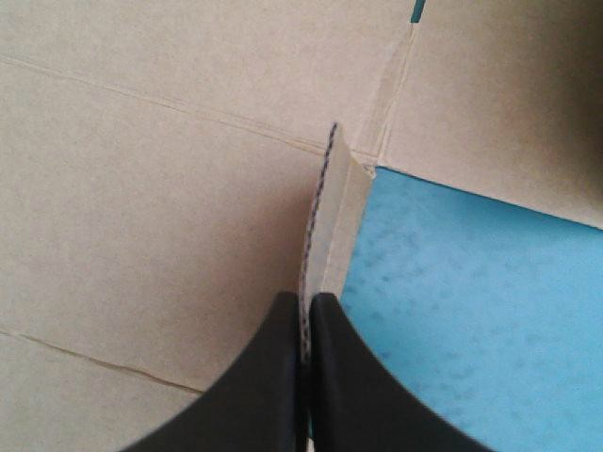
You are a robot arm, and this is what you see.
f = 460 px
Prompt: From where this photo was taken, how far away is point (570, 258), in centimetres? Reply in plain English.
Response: From where the picture was taken, point (570, 258) is about 17.7 centimetres away.

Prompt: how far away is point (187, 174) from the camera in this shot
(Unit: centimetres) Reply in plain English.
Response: The z-distance from the camera to point (187, 174) is 17.7 centimetres.

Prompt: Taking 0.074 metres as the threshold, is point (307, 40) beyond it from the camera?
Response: yes

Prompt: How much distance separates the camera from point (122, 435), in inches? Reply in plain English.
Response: The distance between the lens and point (122, 435) is 6.4 inches.

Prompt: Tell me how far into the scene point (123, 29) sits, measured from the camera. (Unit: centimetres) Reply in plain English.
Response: The camera is separated from point (123, 29) by 18.3 centimetres.

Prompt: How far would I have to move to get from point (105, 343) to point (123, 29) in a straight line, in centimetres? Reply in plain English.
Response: A straight line from point (105, 343) to point (123, 29) would be 11.9 centimetres long.

